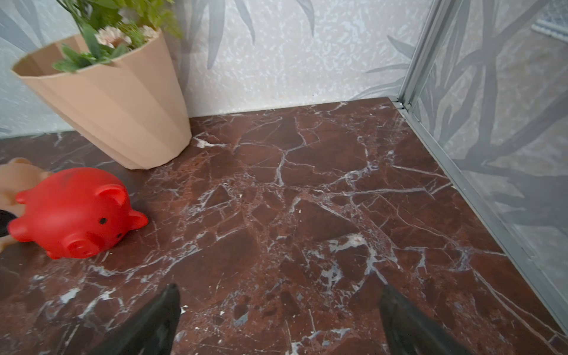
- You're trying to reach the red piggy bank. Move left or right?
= left
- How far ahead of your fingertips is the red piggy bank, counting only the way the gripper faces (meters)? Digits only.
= 0.130
